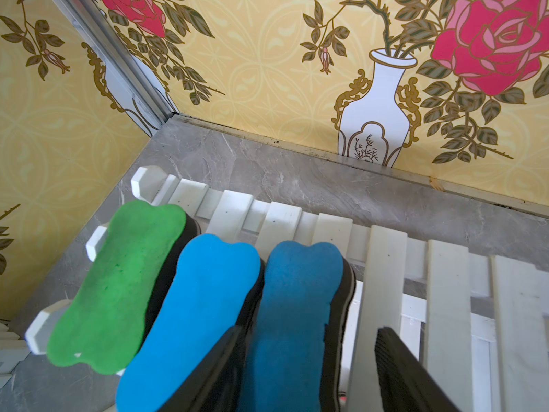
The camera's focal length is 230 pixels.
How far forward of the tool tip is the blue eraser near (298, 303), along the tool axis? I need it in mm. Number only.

7

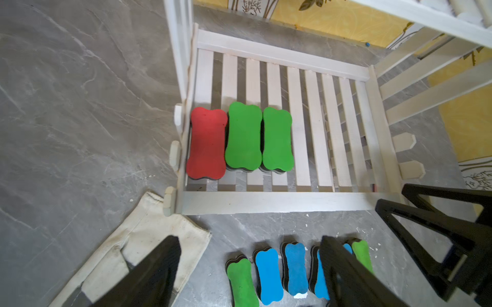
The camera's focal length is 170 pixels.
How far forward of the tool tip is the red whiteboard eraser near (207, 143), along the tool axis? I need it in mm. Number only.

91

